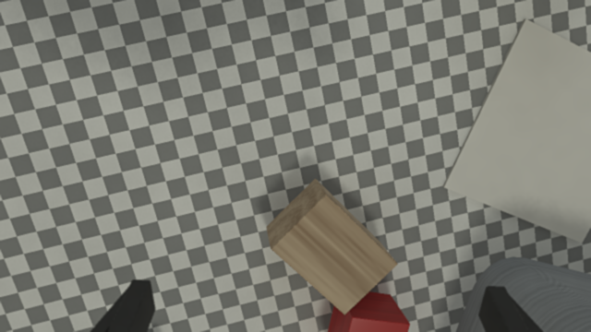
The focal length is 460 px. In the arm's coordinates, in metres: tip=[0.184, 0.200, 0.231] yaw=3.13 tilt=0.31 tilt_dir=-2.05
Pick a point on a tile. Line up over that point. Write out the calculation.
Tile: at (534, 136)
Where the gripper would land: (274, 176)
Gap right in the image ≈ 0.151 m
Gap up in the image ≈ 0.021 m
Image right, in the arm's axes = (cos(yaw), sin(yaw)) = (cos(3.13), sin(3.13)) = (-1.000, 0.012)
Image up, in the arm's axes = (-sin(yaw), cos(yaw)) = (-0.012, -1.000)
Move = gap right × image right + gap up × image up = 0.151 × (-1.000, 0.012) + 0.021 × (-0.012, -1.000) = (-0.151, -0.019) m
New position = tip + move = (0.184, 0.200) + (-0.151, -0.019) = (0.033, 0.181) m
Length of the move = √((-0.151)² + (-0.019)²) = 0.152 m
Lined up before moving (within 0.02 m)? 0.152 ≥ 0.02, so no
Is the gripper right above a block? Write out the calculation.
Block: at (329, 247)
Where the gripper would land: (274, 176)
Gap right in the image ≈ 0.025 m
Gap up in the image ≈ -0.030 m
Image right, in the arm's axes = (cos(yaw), sin(yaw)) = (cos(3.13), sin(3.13)) = (-1.000, 0.012)
Image up, in the arm's axes = (-sin(yaw), cos(yaw)) = (-0.012, -1.000)
Move = gap right × image right + gap up × image up = 0.025 × (-1.000, 0.012) + (-0.030) × (-0.012, -1.000) = (-0.025, 0.030) m
New position = tip + move = (0.184, 0.200) + (-0.025, 0.030) = (0.159, 0.230) m
Length of the move = √((-0.025)² + 0.030²) = 0.039 m
Lined up (within 0.02 m)? 0.039 ≥ 0.02, so no
